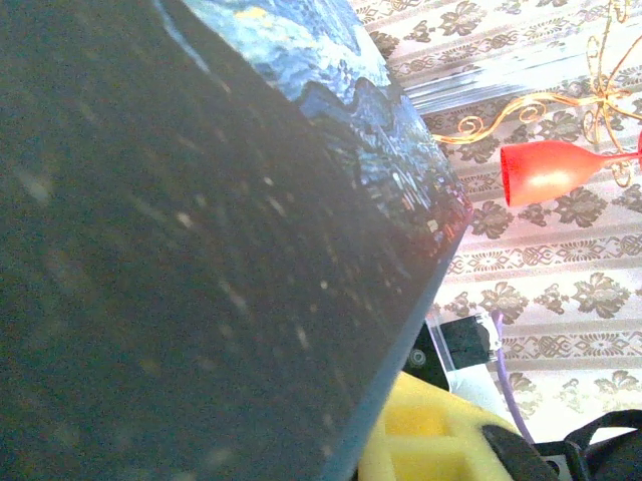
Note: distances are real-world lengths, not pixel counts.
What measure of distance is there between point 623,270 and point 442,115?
39.2 centimetres

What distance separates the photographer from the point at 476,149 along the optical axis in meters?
0.72

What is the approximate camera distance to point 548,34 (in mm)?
645

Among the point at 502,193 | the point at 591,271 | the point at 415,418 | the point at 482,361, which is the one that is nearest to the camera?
the point at 415,418

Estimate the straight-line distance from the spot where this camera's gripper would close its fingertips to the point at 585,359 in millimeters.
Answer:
644

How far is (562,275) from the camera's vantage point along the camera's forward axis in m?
0.62

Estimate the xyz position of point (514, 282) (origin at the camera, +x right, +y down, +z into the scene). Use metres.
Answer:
(0.321, 0.068, 0.642)

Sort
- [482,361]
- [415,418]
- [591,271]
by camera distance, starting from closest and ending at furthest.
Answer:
[415,418]
[482,361]
[591,271]

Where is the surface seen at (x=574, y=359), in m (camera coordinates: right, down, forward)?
(0.385, 0.179, 0.585)

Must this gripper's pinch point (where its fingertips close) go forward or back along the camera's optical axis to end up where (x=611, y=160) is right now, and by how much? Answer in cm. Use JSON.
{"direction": "forward", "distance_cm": 39.6}

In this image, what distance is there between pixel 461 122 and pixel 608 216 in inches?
10.99

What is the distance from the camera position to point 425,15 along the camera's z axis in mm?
609

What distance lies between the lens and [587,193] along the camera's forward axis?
2.083 ft

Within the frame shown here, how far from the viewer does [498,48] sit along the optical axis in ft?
2.21

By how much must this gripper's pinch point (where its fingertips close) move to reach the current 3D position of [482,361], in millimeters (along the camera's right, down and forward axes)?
(68, 17, 74)

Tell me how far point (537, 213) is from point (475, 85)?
0.847 feet

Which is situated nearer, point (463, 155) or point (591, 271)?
point (591, 271)

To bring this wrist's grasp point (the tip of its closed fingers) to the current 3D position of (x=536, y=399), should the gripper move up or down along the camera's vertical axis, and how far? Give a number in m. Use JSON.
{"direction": "down", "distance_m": 0.207}

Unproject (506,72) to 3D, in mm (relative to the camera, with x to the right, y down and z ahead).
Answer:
(333, -298, 692)

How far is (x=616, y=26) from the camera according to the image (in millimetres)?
612

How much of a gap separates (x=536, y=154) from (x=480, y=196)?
20.1 centimetres

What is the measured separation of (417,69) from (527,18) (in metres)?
0.18

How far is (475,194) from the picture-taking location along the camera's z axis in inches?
27.60

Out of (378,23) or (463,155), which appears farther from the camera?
(463,155)

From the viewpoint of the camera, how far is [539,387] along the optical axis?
23.41 inches

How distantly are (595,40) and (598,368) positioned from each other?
0.51 meters

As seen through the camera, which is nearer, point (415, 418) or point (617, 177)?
point (415, 418)
